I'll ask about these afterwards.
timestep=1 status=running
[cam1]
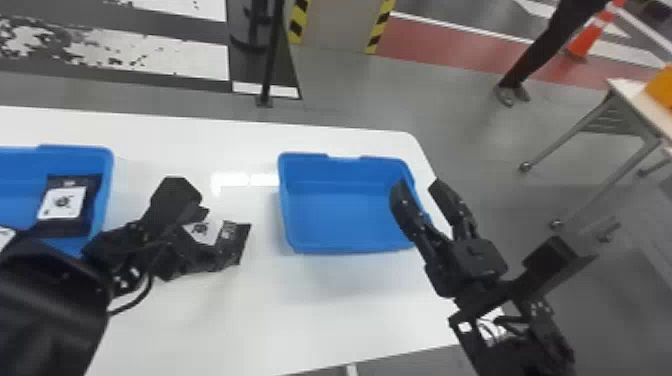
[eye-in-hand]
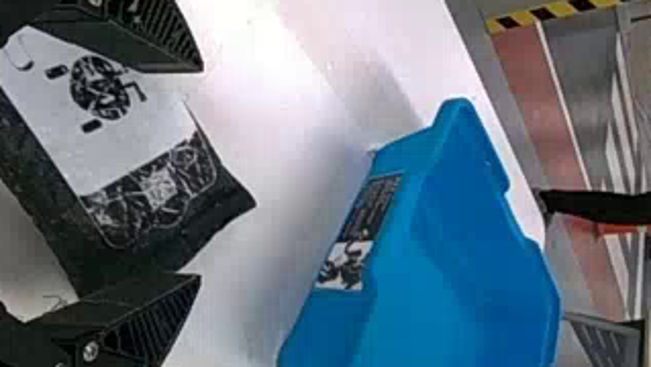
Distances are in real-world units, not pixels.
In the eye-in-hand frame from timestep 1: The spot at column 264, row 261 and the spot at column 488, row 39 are 2508 millimetres apart.
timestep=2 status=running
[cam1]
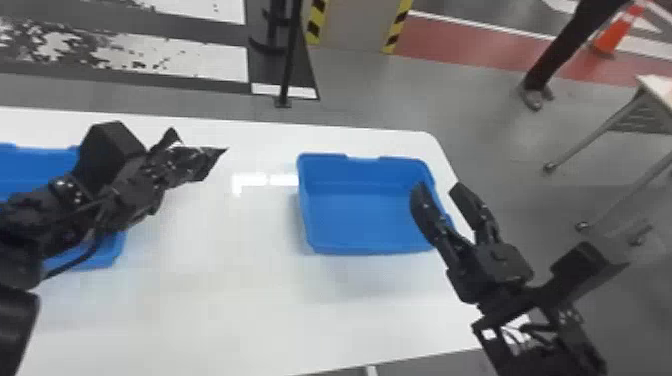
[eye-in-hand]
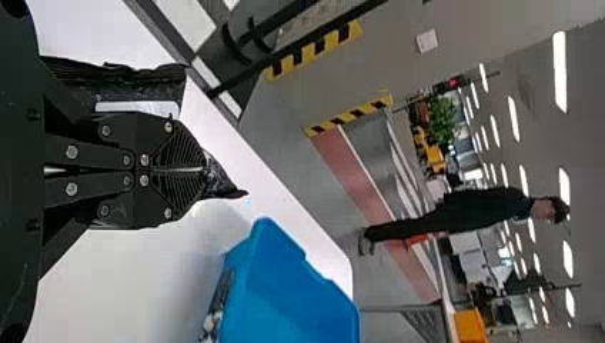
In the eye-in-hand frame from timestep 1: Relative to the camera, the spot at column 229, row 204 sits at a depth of 256 millimetres.
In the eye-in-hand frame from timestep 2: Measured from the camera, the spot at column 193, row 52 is 1738 millimetres away.
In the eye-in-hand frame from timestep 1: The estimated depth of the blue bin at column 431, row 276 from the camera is 424 millimetres.
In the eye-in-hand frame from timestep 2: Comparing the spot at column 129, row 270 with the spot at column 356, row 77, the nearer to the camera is the spot at column 129, row 270.
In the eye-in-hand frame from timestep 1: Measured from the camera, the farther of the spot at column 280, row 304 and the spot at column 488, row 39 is the spot at column 488, row 39.
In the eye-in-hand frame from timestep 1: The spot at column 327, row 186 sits 319 millimetres from the camera.
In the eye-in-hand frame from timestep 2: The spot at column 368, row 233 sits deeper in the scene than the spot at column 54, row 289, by 2971 millimetres.
